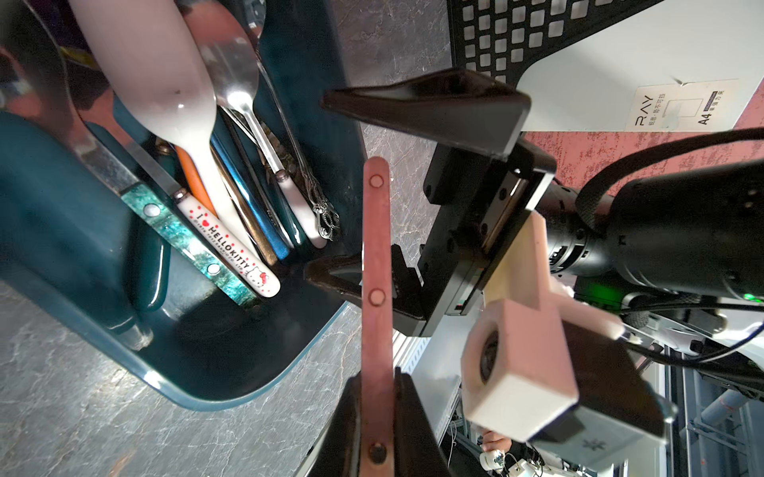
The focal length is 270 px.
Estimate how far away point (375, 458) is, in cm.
7.7
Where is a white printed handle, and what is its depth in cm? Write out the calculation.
Position in the image: (245, 262)
Endpoints: (181, 200), (276, 293)
Apparent size = sqrt((276 - 181)^2 + (293 - 200)^2) = 133 px
Actual size ≈ 8.0 cm
Distance from the camera = focal length * actual size / apparent size = 270 * 8.0 / 133 = 16.2 cm
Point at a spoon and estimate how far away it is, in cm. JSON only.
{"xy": [227, 50], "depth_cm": 13.7}
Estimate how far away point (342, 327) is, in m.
0.320
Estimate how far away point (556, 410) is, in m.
0.070
